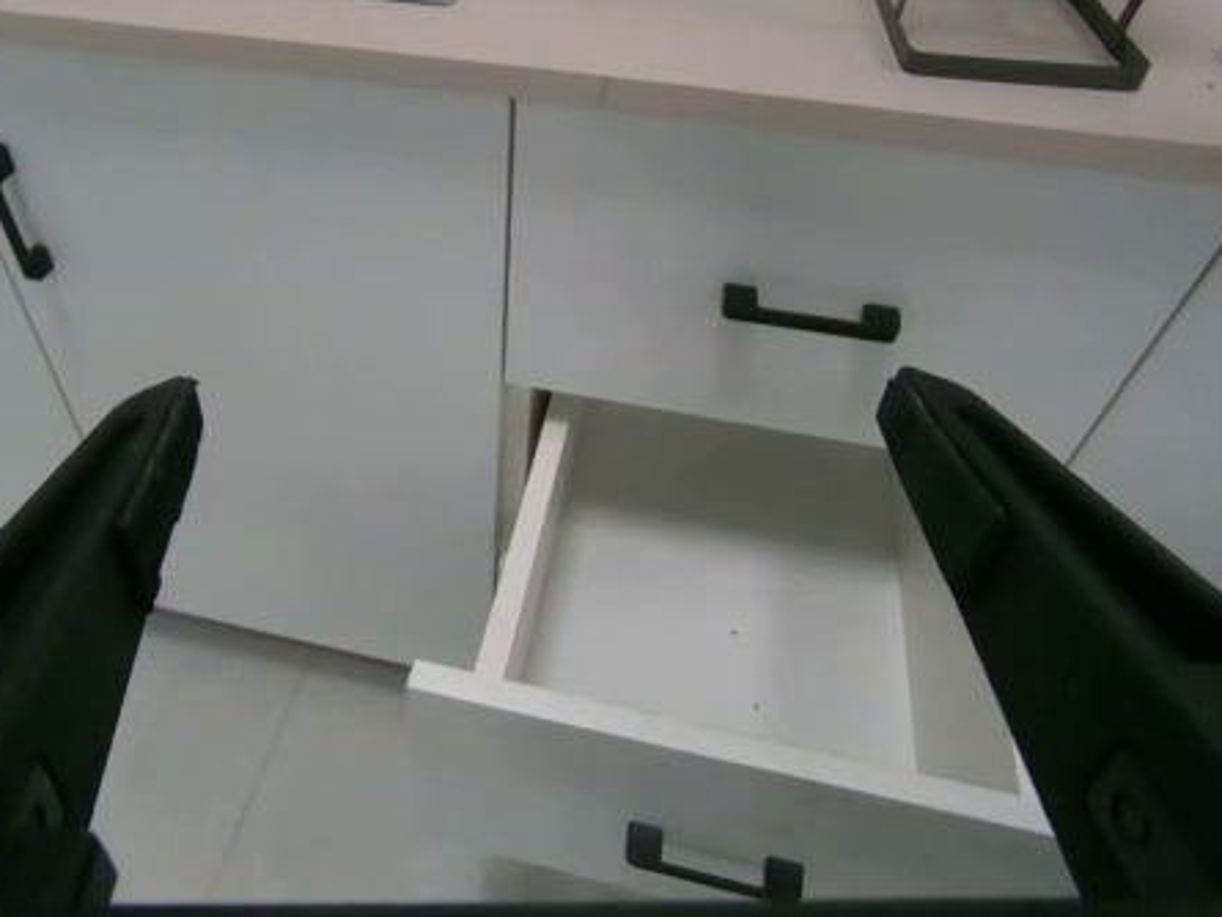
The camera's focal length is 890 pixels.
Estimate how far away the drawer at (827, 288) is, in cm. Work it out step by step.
True size ≈ 36.8 cm
Edges: (512, 250), (1158, 329)
Apparent size = √((1158 - 512)² + (329 - 250)²) = 651 px
Distance = focal length · true size / apparent size = 890 · 36.8 / 651 = 50.3 cm
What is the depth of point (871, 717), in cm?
64.6
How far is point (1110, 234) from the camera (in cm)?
46.1
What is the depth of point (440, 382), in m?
0.642
